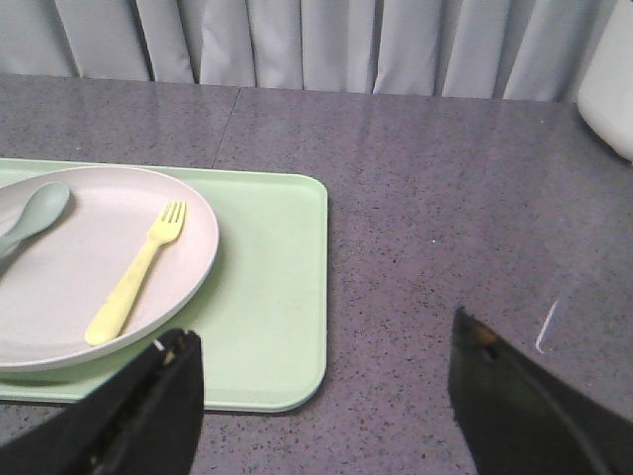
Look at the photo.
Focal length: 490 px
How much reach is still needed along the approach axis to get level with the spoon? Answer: The spoon is 32 cm ahead.
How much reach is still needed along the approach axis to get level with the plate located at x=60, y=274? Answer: The plate is 25 cm ahead.
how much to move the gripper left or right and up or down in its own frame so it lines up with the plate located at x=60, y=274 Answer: You'd move 21 cm to the left and 10 cm down.
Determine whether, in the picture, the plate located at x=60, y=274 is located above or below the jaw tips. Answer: In the picture, the plate located at x=60, y=274 is above the jaw tips.
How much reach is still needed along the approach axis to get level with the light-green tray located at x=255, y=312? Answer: The light-green tray is 23 cm ahead.
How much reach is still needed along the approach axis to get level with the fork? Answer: The fork is 20 cm ahead.
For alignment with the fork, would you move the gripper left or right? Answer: Left, as far as I can tell.
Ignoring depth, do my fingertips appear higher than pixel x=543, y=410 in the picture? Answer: Yes.
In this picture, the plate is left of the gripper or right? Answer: Left for the plate.
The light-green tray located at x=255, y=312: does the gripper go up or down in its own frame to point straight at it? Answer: It's down.
